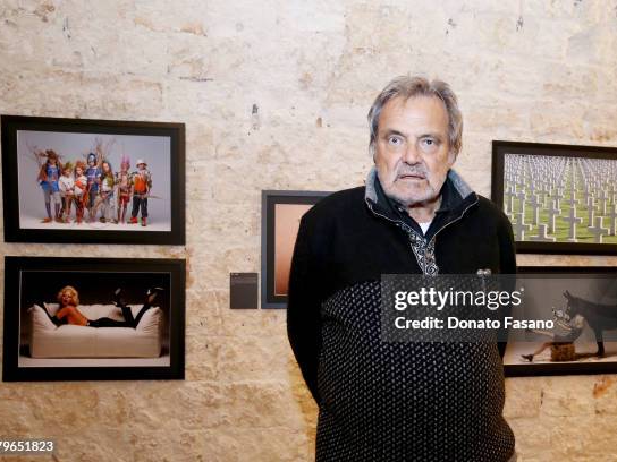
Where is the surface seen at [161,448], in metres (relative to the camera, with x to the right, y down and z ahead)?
(-0.57, 0.85, 2.07)

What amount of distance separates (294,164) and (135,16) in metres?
0.84

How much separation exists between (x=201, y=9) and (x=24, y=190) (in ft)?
3.22

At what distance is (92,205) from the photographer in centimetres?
204

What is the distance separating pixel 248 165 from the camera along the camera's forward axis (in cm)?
212

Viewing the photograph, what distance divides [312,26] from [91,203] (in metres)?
1.13

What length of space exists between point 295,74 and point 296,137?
257 millimetres

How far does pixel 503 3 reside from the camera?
226 centimetres

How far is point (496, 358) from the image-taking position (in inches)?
57.3

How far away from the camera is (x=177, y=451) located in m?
2.07

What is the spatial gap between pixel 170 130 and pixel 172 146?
62 millimetres

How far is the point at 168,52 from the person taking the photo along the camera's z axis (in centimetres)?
208

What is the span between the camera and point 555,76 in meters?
2.29

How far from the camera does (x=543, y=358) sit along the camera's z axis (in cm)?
226

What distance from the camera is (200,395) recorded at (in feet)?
6.85

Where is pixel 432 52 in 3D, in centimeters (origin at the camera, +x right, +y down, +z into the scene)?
(53, -76, 221)

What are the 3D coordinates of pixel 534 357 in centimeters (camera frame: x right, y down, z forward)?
(98, 55, 226)

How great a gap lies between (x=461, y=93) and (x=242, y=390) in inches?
60.4
